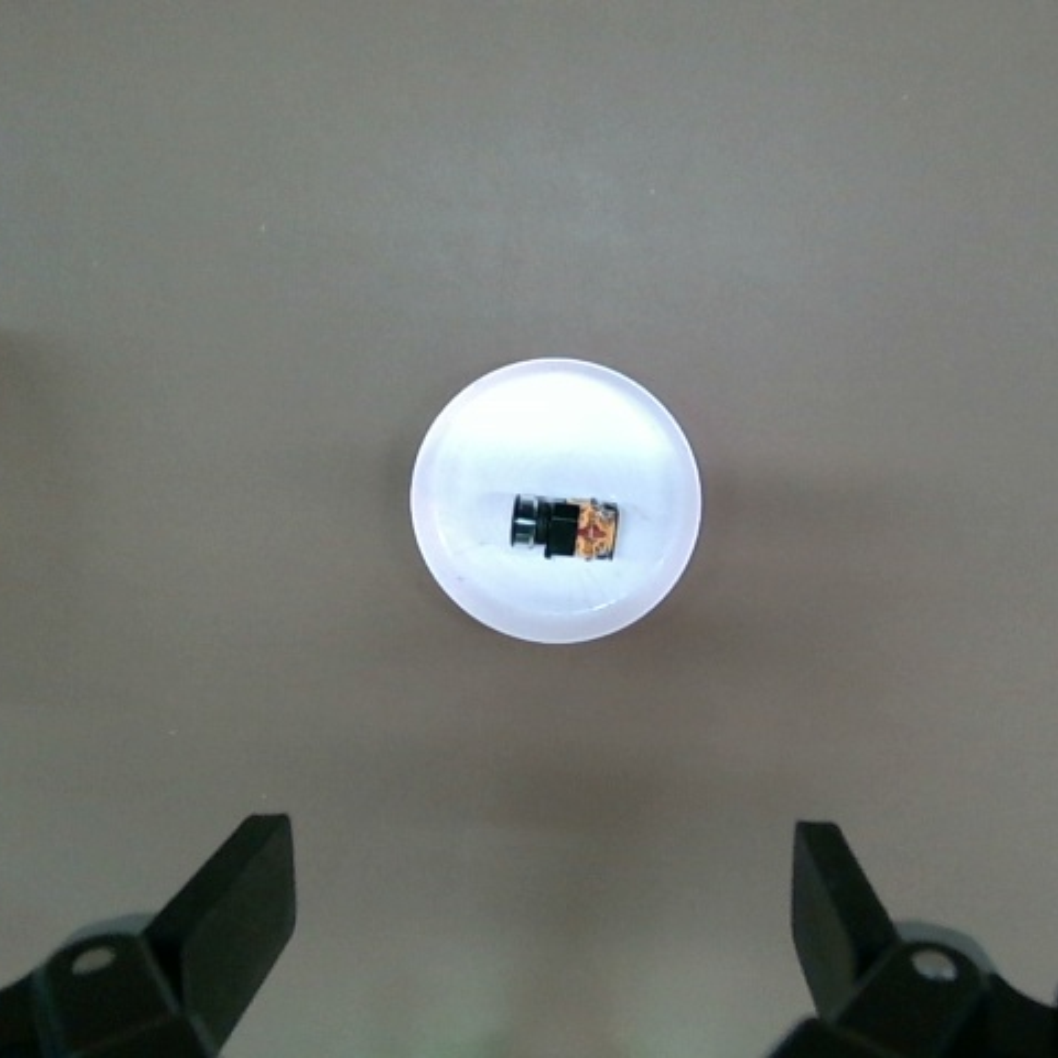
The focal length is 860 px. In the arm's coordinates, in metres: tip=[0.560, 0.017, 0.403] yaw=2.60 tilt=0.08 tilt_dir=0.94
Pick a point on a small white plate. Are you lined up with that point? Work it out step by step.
Small white plate: pixel (545, 428)
Where the gripper would land: (588, 505)
Offset right in the picture: about -0.027 m
Offset up in the picture: about 0.047 m
Picture right, in the arm's axes = (cos(yaw), sin(yaw)) = (cos(2.60), sin(2.60)) = (-0.857, 0.516)
Picture up, in the arm's axes = (-sin(yaw), cos(yaw)) = (-0.516, -0.857)
Move = offset right * picture right + offset up * picture up = -0.027 * (-0.857, 0.516) + 0.047 * (-0.516, -0.857) = (-0.001, -0.054) m
Target = tip + move = (0.560, 0.017) + (-0.001, -0.054) = (0.559, -0.037) m
Distance to move = sqrt((-0.001)^2 + (-0.054)^2) = 0.054 m
Lined up (within 0.02 m)? 0.054 >= 0.02, so no
